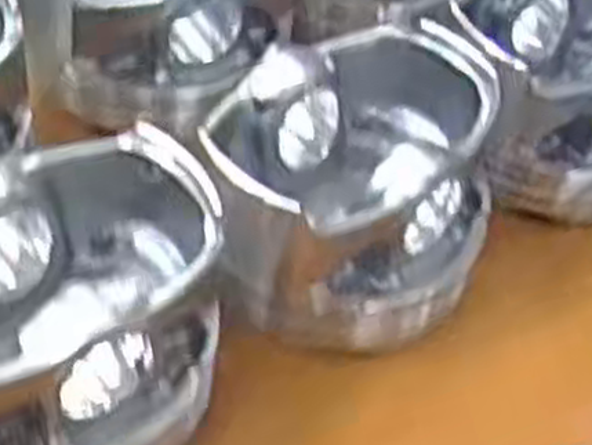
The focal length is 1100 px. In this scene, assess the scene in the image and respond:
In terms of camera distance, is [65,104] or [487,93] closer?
[487,93]

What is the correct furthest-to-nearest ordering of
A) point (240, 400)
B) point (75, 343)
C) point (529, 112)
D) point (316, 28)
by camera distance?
point (316, 28), point (529, 112), point (240, 400), point (75, 343)

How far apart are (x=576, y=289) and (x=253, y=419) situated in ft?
0.34

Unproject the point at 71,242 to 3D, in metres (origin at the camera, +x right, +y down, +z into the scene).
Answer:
(-0.055, 0.005, 0.272)

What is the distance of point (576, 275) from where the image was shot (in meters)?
0.31

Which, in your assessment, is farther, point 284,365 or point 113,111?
point 113,111

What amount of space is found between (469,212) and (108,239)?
0.10 metres

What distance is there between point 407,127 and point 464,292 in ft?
0.16

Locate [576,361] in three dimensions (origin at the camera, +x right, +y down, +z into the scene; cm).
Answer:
(7.5, 3.7, 29.5)

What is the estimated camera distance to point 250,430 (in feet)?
0.88

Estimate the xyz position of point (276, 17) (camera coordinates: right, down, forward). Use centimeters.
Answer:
(-0.6, -6.2, 33.8)

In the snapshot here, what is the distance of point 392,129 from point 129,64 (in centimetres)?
7.9

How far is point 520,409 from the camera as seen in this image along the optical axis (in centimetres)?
28.3

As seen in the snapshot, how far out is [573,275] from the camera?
31.3cm

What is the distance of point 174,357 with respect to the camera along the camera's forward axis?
256 mm

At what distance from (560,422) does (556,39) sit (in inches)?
4.76

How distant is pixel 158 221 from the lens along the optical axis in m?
0.28

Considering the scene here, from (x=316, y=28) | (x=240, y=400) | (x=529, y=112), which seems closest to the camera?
(x=240, y=400)

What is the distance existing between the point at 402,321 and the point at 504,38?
9.1cm

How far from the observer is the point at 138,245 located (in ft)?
0.90

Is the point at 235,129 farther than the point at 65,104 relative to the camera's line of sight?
No

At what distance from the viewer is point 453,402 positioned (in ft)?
0.93

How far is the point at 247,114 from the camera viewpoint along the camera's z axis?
28.3 cm
